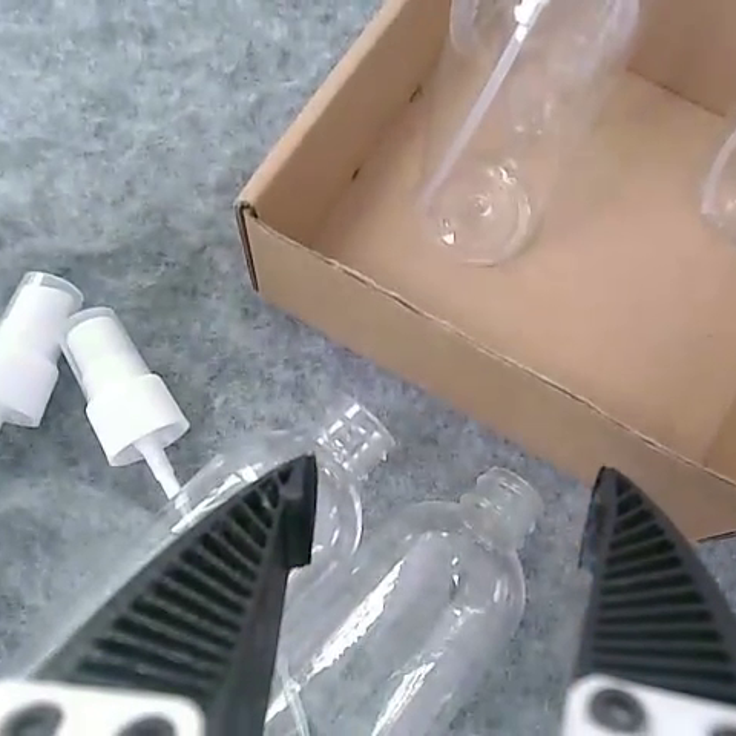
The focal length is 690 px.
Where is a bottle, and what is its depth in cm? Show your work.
Pixel: (391, 644)
Edge pixels: (317, 590), (517, 626)
Span in pixels = √((517 − 317)² + (626 − 590)²) = 203 px
Actual span ≈ 5.5 cm
Distance = focal length × actual span ÷ span in pixels = 690 × 5.5 ÷ 203 = 18.7 cm
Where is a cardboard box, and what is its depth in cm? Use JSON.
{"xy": [629, 345], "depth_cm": 22.2}
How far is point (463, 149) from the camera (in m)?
0.247
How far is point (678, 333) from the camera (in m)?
0.225
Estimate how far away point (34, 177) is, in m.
0.230
